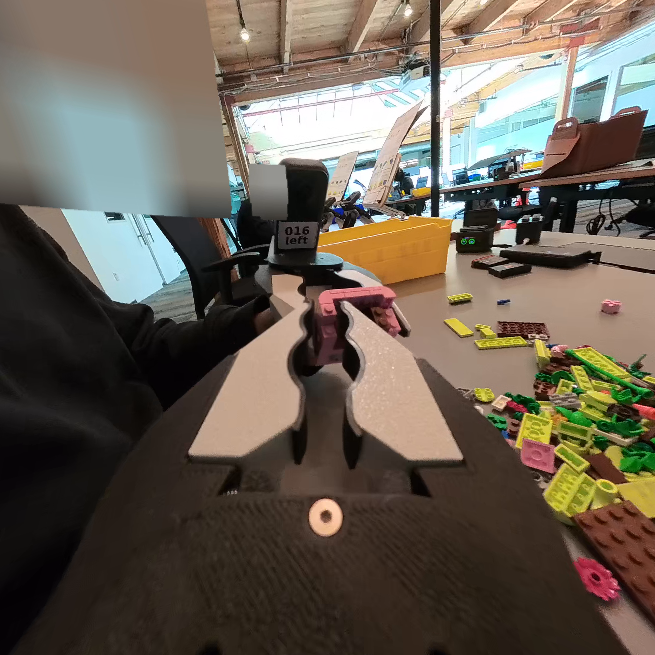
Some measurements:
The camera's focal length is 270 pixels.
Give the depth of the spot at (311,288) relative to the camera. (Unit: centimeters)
26.4 centimeters.
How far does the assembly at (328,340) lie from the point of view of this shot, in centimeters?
15.1 centimeters.
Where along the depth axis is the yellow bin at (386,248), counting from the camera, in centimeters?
52.0 centimeters.
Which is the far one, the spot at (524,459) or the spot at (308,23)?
The spot at (308,23).
